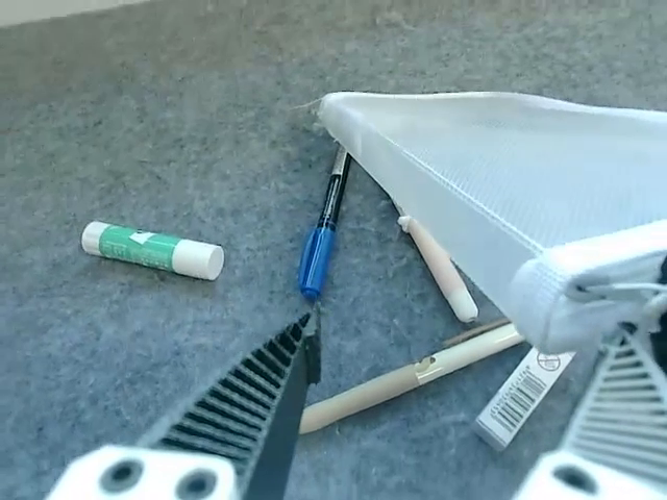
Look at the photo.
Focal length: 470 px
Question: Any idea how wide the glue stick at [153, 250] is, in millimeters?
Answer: 20 mm

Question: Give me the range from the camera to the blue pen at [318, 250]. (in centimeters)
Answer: 26.7 cm

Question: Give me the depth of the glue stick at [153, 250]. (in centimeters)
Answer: 27.3 cm

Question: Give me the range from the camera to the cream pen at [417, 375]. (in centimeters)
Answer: 22.5 cm

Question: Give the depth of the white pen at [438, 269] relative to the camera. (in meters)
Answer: 0.255 m

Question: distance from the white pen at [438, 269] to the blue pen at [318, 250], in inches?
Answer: 2.6 in

